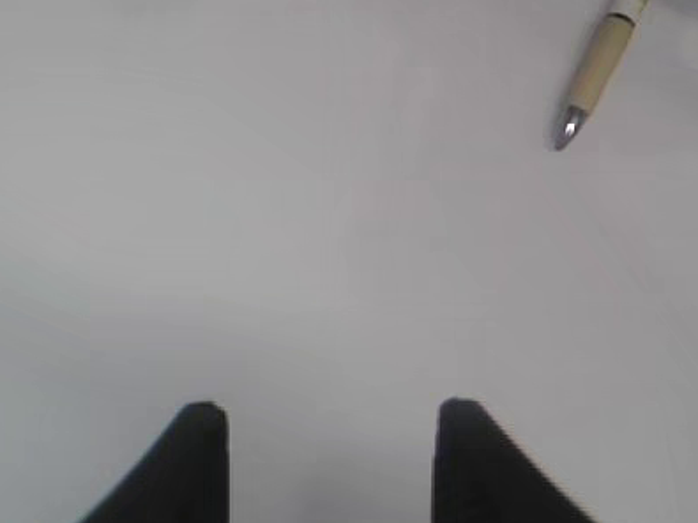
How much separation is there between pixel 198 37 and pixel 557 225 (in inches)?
5.89

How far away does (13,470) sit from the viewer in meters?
0.292

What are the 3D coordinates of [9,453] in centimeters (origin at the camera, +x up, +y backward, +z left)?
(-6.4, -29.2, 11.4)

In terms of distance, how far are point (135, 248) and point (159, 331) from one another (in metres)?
0.030

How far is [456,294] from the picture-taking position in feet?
1.054

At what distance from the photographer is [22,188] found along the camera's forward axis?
29.8 centimetres

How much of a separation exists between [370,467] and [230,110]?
0.137 meters

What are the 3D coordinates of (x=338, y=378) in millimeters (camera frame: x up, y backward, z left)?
(-42, -312, 4)

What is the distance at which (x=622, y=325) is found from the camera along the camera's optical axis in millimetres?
331

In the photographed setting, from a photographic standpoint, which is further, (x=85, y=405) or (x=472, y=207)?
(x=472, y=207)

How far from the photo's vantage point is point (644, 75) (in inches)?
13.36

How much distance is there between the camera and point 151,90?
0.307 meters

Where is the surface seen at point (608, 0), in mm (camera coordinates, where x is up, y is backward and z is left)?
(101, -339, -100)

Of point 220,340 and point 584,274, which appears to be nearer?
point 220,340

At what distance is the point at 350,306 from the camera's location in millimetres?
314

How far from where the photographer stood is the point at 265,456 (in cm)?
30.6

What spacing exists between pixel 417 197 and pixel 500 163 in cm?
3.5

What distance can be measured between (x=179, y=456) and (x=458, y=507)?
3.3 centimetres

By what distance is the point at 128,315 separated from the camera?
301mm

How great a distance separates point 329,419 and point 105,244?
0.329 feet
